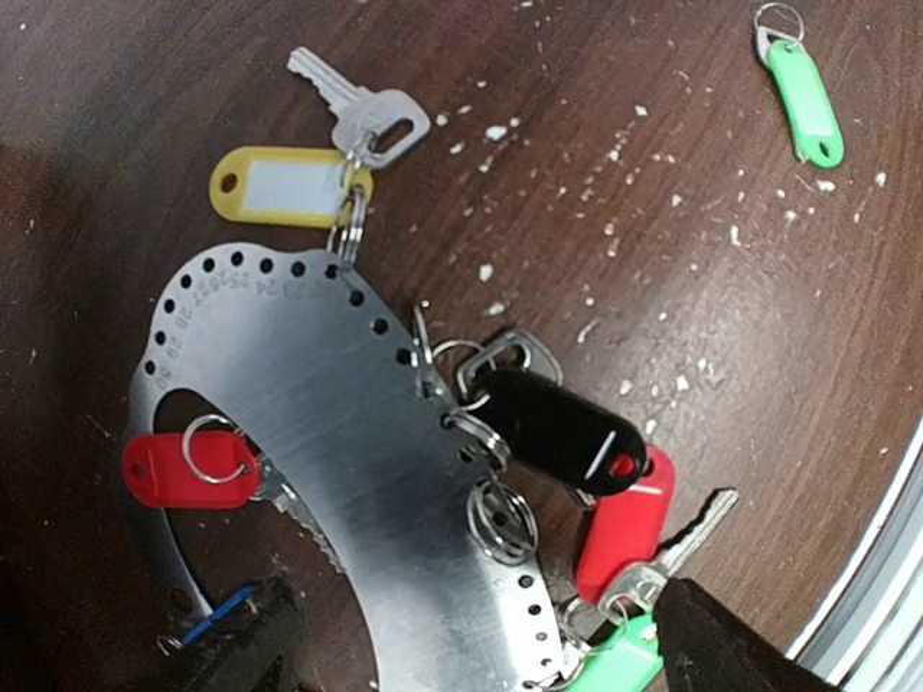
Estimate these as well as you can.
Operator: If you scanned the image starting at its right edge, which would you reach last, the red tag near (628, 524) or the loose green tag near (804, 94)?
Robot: the red tag
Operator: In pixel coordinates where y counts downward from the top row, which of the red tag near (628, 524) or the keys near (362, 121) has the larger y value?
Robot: the red tag
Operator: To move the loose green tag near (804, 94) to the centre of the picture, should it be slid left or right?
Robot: left
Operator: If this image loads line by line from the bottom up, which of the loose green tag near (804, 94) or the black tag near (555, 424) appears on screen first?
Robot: the black tag
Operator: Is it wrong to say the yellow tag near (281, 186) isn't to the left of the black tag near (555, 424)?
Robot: yes
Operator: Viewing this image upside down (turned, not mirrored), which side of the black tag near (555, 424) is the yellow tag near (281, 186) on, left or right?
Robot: right
